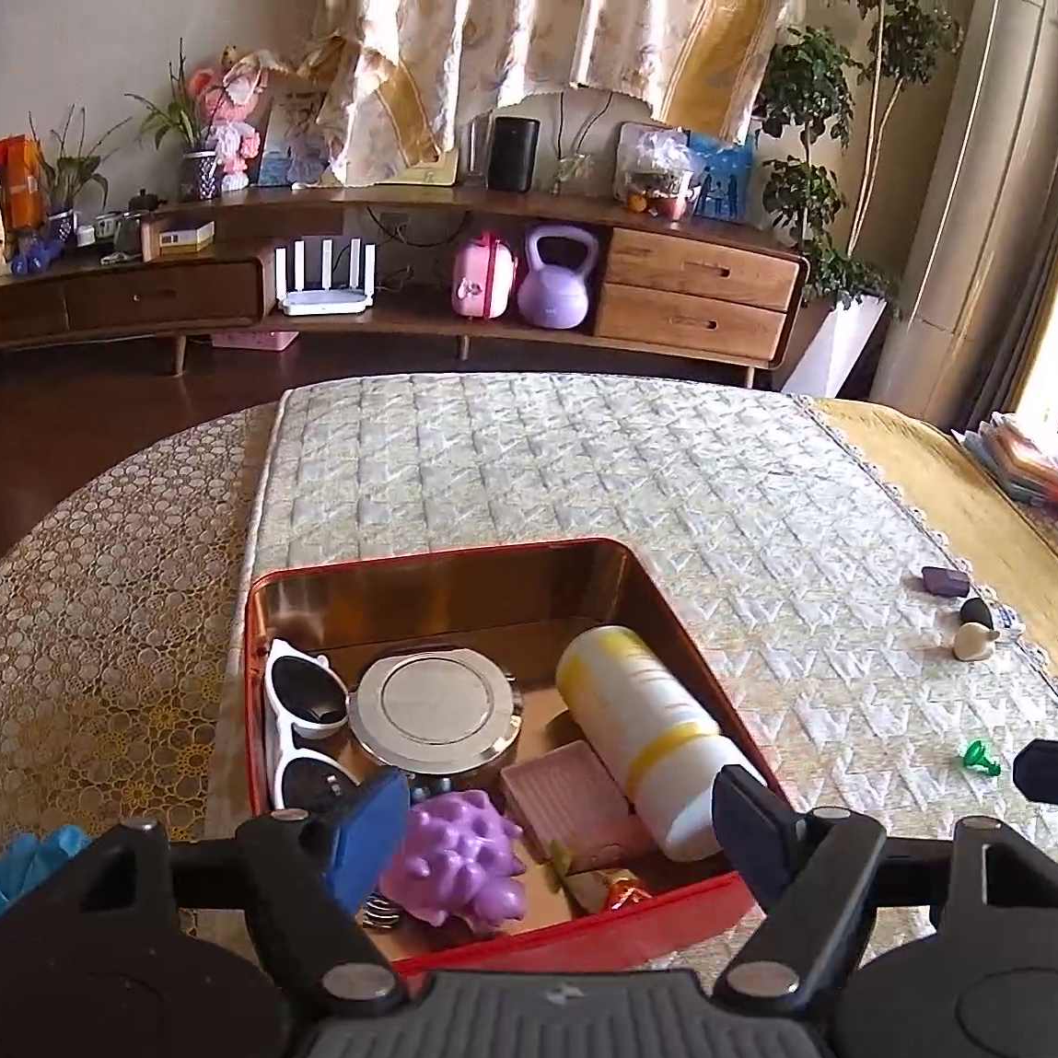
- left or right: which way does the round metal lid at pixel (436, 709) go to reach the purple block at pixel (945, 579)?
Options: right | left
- right
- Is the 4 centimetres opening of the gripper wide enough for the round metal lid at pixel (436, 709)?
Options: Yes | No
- No
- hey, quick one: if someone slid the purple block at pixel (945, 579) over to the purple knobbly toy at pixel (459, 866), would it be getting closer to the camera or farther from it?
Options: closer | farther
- closer
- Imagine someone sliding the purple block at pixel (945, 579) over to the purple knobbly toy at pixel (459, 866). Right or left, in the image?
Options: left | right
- left
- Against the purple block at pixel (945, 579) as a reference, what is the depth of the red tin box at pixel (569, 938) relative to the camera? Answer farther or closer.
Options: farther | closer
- closer
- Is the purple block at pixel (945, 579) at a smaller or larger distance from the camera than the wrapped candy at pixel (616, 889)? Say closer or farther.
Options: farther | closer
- farther
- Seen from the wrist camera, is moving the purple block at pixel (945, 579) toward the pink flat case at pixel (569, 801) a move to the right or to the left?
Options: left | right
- left
